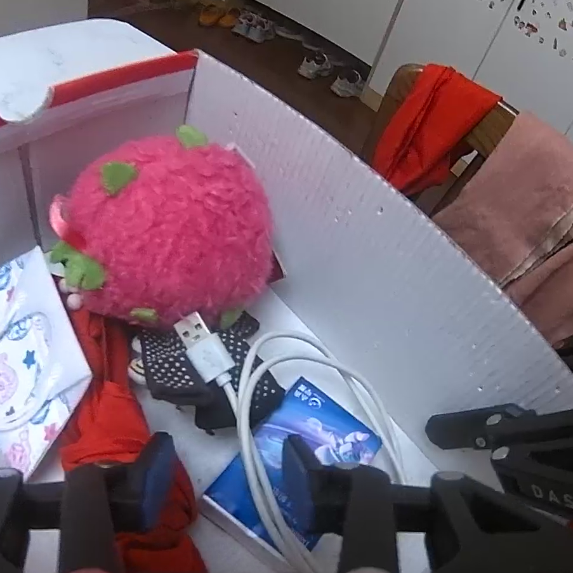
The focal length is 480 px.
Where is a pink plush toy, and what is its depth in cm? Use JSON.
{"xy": [162, 227], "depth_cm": 16.2}
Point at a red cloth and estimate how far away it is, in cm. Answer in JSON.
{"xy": [443, 104], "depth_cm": 46.3}
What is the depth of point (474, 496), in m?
0.083
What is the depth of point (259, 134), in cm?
20.9
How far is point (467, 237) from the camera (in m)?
0.520
